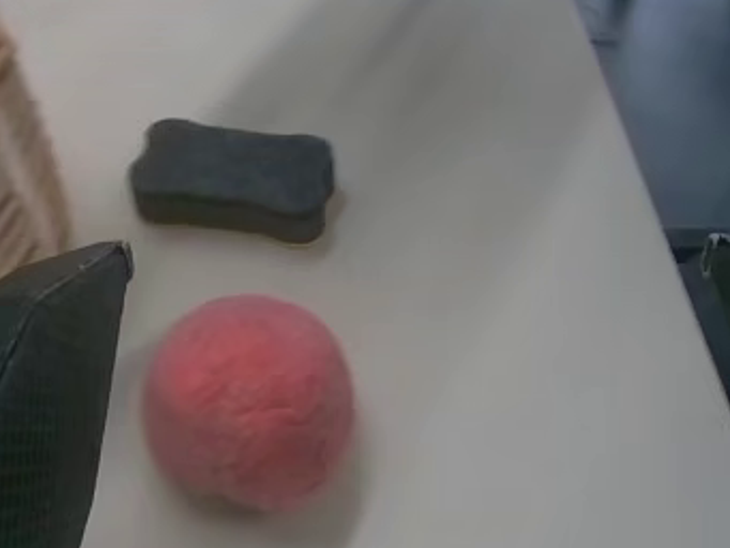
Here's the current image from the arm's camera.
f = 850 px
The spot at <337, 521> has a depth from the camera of 9.2 in.
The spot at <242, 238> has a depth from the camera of 11.4 in.
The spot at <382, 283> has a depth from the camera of 11.1 in.
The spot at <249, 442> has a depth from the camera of 7.8 in.
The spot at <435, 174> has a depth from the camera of 12.3 in.
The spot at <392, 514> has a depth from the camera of 9.3 in.
